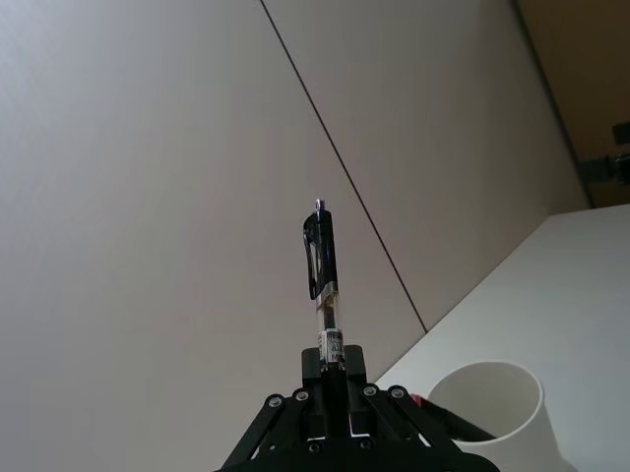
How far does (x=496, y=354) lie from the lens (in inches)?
19.51

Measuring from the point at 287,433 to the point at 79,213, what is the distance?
39.0 cm

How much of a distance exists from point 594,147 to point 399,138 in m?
0.493

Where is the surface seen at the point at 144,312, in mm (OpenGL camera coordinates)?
(-195, -93, -437)

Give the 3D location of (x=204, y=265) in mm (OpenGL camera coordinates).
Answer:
(-137, -43, -474)

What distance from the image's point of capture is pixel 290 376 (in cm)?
50.7

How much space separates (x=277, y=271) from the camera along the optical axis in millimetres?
517

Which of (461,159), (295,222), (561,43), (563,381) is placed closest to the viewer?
(563,381)

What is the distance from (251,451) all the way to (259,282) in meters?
0.382

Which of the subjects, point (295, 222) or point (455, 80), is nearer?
point (295, 222)

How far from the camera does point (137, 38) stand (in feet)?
1.541

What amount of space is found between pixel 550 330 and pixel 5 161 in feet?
2.149

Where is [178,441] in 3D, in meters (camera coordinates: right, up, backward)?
(-0.156, -0.239, -0.436)

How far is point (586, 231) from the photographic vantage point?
0.690 meters

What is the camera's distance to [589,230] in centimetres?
68.8

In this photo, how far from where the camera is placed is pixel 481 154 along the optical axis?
73.9 cm

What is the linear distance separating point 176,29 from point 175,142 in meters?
0.150

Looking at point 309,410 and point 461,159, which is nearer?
point 309,410

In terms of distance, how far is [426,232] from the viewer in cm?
64.8

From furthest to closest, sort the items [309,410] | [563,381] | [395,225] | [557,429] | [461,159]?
1. [461,159]
2. [395,225]
3. [563,381]
4. [557,429]
5. [309,410]

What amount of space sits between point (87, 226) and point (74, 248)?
2.6 cm

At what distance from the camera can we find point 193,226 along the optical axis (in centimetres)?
47.3

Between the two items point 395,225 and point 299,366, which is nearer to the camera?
point 299,366
